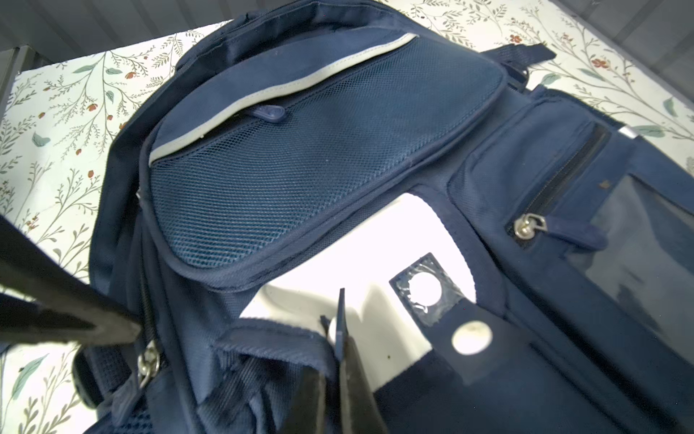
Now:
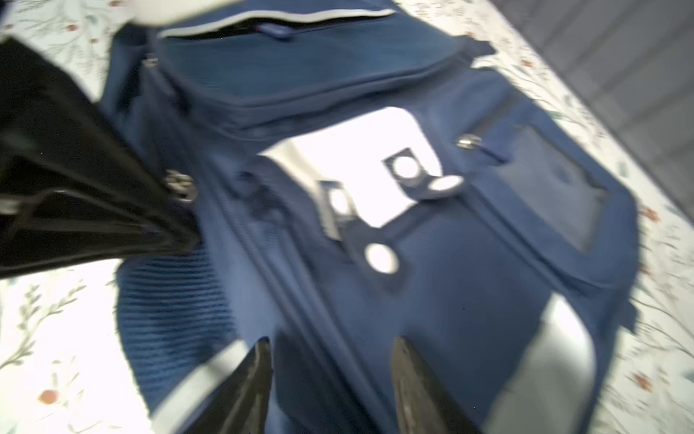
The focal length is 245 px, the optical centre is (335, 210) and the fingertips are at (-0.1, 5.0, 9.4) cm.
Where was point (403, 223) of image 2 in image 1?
[412, 379]
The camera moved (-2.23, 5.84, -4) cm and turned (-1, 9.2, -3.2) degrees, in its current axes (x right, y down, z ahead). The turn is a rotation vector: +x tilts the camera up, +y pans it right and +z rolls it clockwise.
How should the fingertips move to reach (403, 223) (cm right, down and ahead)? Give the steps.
Same point in image 1: (412, 379)
Lens distortion: small
Corrected for the turn = (412, 379) rotated by (1, -9.2, 3.2) degrees = (361, 370)
Parallax in y = 370 - 223 = 147 px
Pixels from centre = 370 - 210 = 160 px
Depth = (focal length × move down - pixels from centre × move ahead) / parallax = (245 × 5.84 - 160 × (-4)) / 147 = (1430.8 - (-640)) / 147 = 2070.8 / 147 = 14.1 cm
Right of the camera = (x - centre x) × depth / focal length = (403 - 335) × 14.1 / 245 = 3.9 cm
Down from the camera = (y - centre y) × depth / focal length = (223 - 210) × 14.1 / 245 = 0.7 cm
From the fingertips = (right, down, depth) - fingertips = (3.9, 0.7, 14.1) - (-0.1, 5.0, 9.4) = (4.0, -4.3, 4.7) cm
Between the fingers? no
